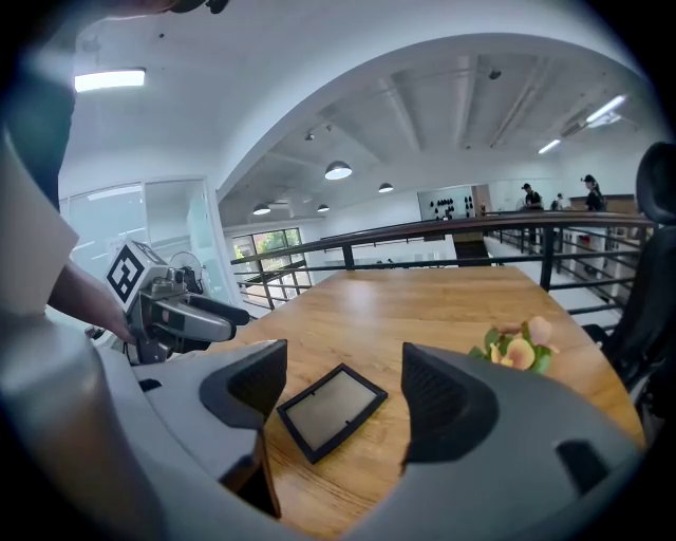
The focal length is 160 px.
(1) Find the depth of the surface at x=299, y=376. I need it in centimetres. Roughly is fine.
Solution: About 29 centimetres
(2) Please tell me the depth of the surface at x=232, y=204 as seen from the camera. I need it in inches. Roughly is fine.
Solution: About 155 inches
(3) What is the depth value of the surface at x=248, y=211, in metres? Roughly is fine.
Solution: About 4.30 metres
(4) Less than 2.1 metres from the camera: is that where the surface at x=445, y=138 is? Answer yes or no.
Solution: No
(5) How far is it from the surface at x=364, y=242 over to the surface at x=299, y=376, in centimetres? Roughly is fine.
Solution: About 90 centimetres
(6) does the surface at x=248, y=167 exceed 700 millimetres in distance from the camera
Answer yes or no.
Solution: Yes
